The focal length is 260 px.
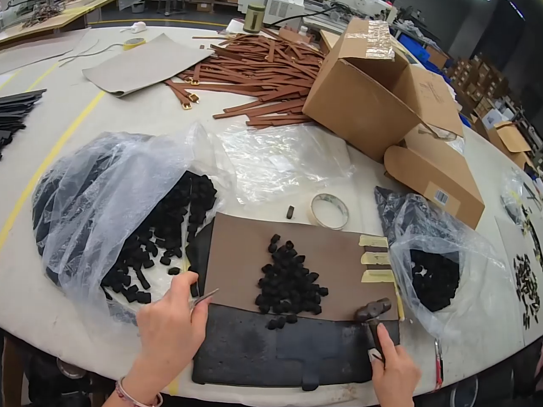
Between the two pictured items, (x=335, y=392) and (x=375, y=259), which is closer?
(x=335, y=392)

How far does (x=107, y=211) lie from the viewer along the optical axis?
0.890 feet

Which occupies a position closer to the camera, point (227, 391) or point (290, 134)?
point (227, 391)

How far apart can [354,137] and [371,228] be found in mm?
246

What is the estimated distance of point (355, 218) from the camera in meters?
0.524

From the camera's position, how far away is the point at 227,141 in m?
0.557

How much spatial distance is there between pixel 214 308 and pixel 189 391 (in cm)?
13.1

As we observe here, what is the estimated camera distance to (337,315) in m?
0.383

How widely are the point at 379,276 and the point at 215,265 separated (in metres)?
0.300

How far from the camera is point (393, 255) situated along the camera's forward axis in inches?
16.88

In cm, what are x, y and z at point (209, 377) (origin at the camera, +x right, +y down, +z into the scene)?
(-7.6, 23.4, 28.6)

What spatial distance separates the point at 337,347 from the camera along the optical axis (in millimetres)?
355

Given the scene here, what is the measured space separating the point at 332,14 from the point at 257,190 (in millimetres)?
1383

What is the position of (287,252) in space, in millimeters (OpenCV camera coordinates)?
(27, 79, 416)

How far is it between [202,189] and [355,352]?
38.7 cm

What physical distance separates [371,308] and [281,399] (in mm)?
200

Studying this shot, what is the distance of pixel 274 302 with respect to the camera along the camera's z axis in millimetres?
362

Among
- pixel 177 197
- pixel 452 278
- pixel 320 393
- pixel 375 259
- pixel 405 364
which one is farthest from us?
pixel 452 278

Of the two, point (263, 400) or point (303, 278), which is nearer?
point (263, 400)

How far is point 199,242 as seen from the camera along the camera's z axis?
39.0 cm

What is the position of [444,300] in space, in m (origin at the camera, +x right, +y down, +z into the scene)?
(0.411, 0.218, 0.480)

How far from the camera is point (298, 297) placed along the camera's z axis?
0.374 meters

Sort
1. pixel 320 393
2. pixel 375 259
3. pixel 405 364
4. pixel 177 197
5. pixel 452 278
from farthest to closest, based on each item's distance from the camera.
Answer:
1. pixel 452 278
2. pixel 375 259
3. pixel 177 197
4. pixel 320 393
5. pixel 405 364
